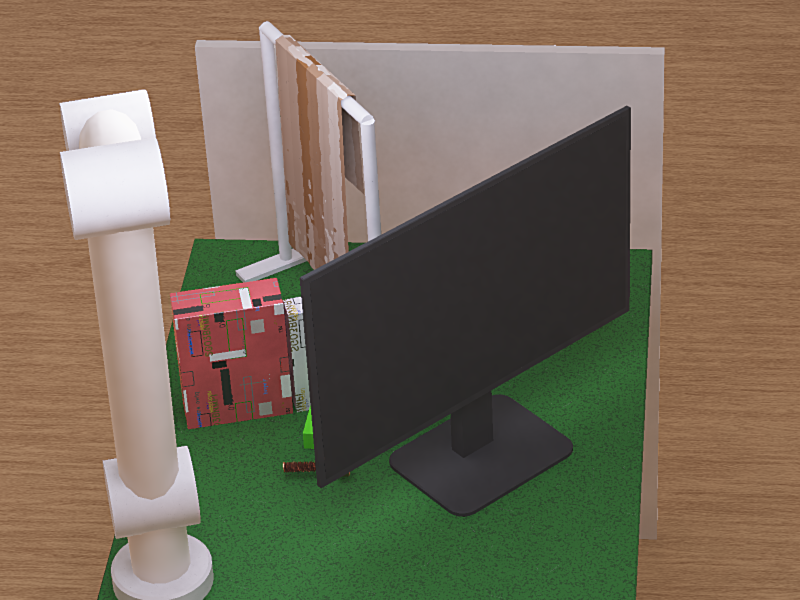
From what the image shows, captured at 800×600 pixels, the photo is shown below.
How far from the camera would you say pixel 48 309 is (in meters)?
5.427

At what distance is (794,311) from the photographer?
5.313 m

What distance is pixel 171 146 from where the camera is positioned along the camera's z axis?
5863mm

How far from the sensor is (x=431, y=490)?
12.327 ft

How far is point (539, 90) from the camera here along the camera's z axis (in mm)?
4267

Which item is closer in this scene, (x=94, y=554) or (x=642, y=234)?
(x=642, y=234)

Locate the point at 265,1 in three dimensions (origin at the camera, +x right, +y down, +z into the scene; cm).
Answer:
(-31.0, -68.8, 631.7)

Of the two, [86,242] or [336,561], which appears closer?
[336,561]

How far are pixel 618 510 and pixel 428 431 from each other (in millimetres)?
307

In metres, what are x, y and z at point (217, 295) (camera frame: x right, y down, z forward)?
(-0.254, -0.006, 3.816)

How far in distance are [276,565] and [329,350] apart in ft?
1.129

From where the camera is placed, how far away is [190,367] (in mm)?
3833

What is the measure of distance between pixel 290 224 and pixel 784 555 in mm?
1219

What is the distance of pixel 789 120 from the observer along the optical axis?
5.834 m

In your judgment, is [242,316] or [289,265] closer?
[242,316]

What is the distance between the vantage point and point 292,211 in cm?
405.3

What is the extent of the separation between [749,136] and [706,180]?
7.36 inches

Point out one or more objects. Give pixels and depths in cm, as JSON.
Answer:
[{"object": "monitor", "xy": [469, 321], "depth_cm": 366.0}]
